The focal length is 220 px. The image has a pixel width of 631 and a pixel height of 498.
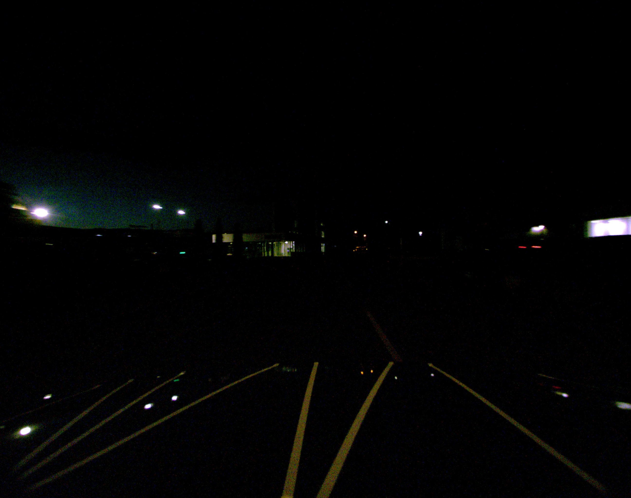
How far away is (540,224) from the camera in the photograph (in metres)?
39.1

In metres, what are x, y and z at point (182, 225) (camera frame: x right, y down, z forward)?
(-21.63, -4.21, 35.76)

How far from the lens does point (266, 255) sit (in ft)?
149

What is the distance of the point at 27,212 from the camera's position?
16.2 meters

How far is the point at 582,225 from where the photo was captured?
2302 cm

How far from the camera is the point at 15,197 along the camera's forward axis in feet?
52.8

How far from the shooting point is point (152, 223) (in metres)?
63.9

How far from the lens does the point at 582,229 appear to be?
23.0 metres

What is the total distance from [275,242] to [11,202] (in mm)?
34050

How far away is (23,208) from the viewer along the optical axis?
15.9 meters

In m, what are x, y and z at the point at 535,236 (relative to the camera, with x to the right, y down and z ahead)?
(31.72, -2.21, 32.14)

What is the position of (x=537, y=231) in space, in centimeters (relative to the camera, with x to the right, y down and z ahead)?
(3206, -291, 3211)

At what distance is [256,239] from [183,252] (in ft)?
72.4

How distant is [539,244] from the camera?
16.8m
